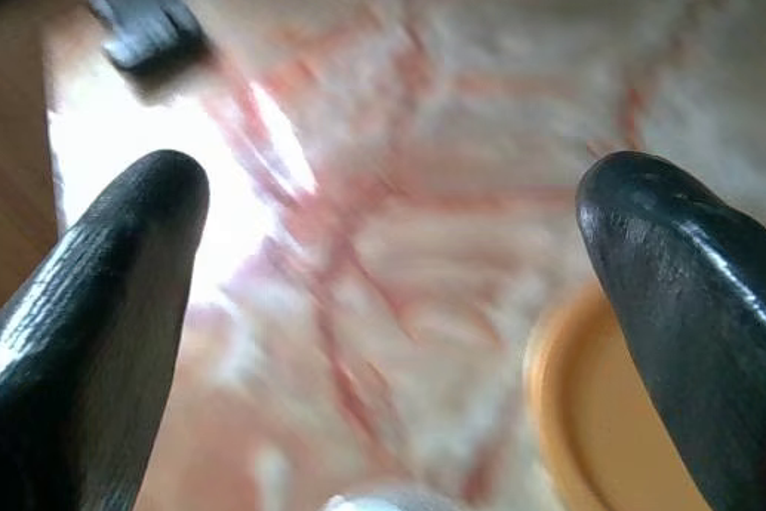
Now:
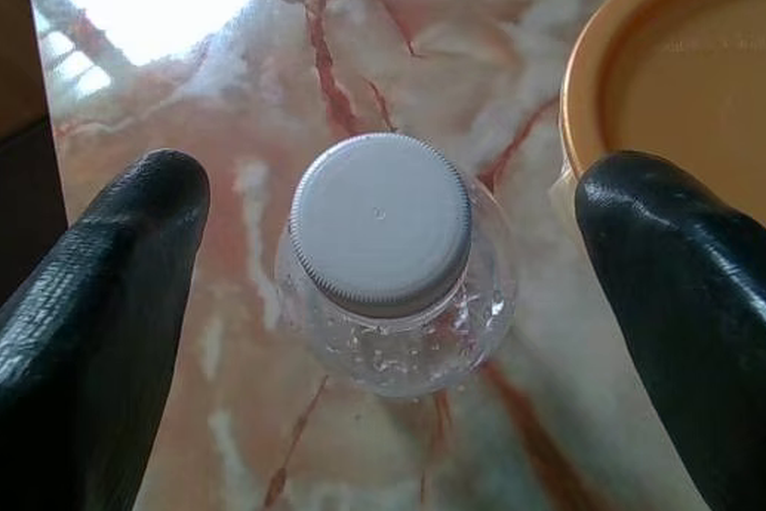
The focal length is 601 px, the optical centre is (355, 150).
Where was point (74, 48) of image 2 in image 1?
hidden
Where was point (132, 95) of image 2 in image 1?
hidden
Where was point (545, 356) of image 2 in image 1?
out of view
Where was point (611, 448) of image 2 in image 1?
out of view
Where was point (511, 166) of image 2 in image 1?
[503, 445]
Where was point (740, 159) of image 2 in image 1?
hidden
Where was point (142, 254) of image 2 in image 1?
on the gripper
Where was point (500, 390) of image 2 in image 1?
out of view
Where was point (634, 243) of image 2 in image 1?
on the gripper
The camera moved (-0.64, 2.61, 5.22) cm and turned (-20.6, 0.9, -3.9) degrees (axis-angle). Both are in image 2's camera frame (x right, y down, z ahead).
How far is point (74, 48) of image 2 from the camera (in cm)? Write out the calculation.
In image 1: hidden, so can't triangulate
Estimated depth: about 31.9 cm
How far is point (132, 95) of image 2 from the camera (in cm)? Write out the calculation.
In image 1: hidden, so can't triangulate
Estimated depth: about 29.1 cm
